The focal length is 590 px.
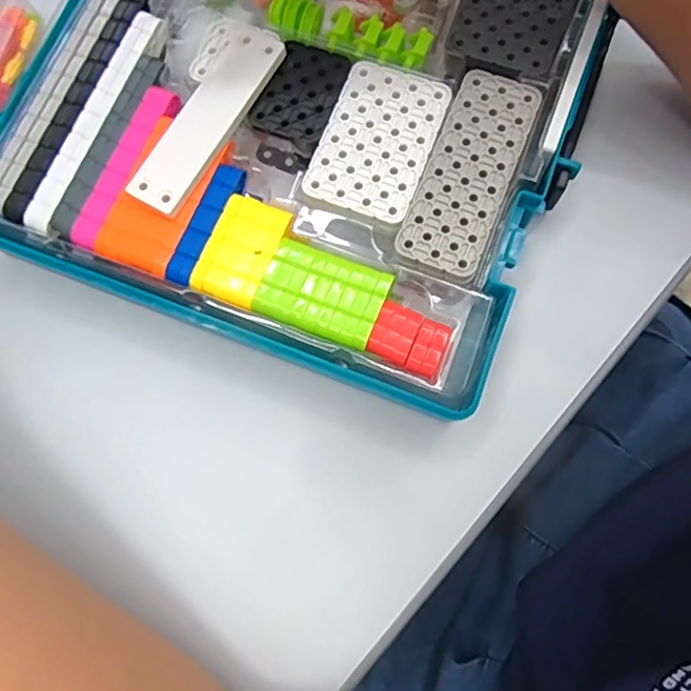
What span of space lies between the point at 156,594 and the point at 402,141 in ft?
0.782

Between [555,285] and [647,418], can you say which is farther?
[647,418]

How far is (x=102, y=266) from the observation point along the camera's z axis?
0.883ft

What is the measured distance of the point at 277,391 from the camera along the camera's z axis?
0.295 metres

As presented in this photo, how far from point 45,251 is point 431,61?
0.727 ft

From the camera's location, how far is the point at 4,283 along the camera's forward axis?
31.0 centimetres

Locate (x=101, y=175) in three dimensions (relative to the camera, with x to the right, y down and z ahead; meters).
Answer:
(-0.114, -0.080, 0.274)

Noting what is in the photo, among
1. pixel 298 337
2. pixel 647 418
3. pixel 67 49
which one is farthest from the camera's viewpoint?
pixel 647 418

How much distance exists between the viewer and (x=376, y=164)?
0.275 meters

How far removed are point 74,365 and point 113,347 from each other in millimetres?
22

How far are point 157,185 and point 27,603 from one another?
179mm

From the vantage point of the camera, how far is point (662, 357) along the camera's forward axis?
1.421ft

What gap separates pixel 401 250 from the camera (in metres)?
0.264

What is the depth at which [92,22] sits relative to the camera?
0.960 ft

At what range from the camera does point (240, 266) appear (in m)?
0.263

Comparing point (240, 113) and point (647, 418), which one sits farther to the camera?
point (647, 418)

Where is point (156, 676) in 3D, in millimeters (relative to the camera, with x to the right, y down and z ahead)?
(-73, 128, 229)

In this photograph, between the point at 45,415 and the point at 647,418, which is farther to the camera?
the point at 647,418

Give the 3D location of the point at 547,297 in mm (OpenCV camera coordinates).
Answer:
(101, -24, 296)

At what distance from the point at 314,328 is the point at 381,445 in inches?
2.73

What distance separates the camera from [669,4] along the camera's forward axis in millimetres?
245

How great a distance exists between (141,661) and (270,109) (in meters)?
0.246

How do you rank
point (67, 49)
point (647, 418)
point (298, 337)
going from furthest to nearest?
1. point (647, 418)
2. point (67, 49)
3. point (298, 337)
